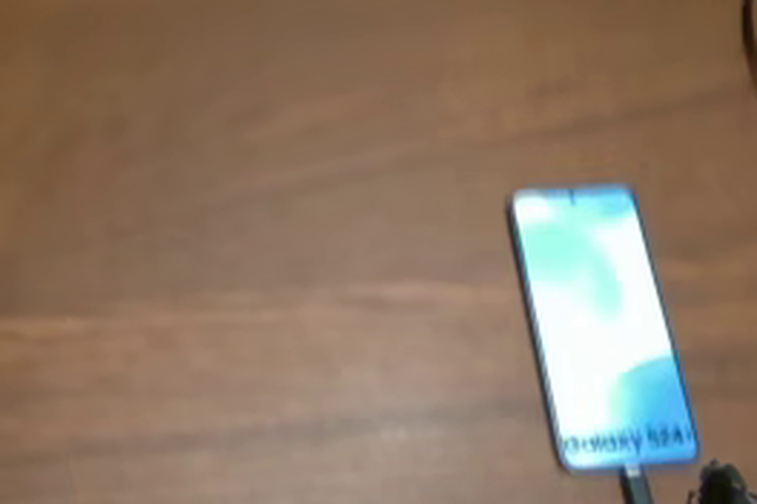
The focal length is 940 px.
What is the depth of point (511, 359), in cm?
51.1
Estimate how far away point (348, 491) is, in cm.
47.9
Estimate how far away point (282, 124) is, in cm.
56.6
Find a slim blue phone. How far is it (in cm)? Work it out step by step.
Location: (623, 419)
Endpoints: (574, 188), (630, 463)
Apparent span = √((630 - 574)² + (463 - 188)²) = 281 px
Physical span ≈ 15.8 cm
Depth = focal length · physical span / apparent span = 940 · 15.8 / 281 = 52.9 cm
